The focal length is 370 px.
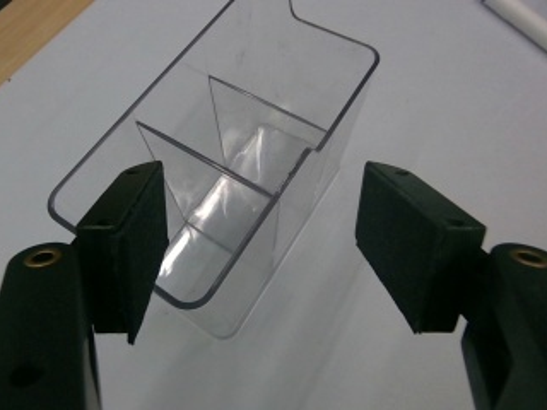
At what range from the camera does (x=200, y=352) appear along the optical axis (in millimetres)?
189

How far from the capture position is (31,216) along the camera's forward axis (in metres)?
0.219

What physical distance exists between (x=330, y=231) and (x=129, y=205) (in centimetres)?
15.2

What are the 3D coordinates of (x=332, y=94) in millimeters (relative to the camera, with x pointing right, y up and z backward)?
(29, 55, -190)

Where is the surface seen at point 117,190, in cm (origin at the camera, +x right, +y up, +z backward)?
(-3.9, 0.4, -8.8)

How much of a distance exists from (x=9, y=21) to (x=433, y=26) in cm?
35.6

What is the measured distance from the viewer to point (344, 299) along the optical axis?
201 millimetres

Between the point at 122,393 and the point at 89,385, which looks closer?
the point at 89,385

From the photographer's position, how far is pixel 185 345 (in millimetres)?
190

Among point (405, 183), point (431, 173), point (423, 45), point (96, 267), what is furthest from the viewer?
point (423, 45)

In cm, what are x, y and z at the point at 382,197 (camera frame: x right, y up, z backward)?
(2.8, 0.2, -9.9)

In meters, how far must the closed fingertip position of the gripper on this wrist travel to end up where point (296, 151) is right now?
0.136

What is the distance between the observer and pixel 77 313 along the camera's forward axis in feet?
0.192

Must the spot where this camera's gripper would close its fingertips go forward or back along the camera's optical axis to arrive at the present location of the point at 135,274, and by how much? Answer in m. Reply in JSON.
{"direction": "back", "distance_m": 0.027}

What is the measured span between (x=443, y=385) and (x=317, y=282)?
0.075 m

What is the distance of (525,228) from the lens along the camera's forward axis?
21.8 cm

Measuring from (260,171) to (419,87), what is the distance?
0.406ft

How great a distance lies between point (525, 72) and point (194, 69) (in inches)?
9.12

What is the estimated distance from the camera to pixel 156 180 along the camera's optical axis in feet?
0.319

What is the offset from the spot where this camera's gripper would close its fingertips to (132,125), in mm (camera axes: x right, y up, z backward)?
(-48, 26, -28)

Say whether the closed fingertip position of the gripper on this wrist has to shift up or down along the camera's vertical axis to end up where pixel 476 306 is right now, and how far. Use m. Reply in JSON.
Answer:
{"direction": "down", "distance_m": 0.025}

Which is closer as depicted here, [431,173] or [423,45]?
[431,173]

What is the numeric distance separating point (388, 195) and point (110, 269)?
6.8cm

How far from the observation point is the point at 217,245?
0.213 m

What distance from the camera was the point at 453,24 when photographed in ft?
0.929

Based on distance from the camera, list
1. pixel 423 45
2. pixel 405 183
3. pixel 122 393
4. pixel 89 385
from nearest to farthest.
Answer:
pixel 89 385, pixel 405 183, pixel 122 393, pixel 423 45

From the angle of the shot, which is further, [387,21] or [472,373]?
[387,21]
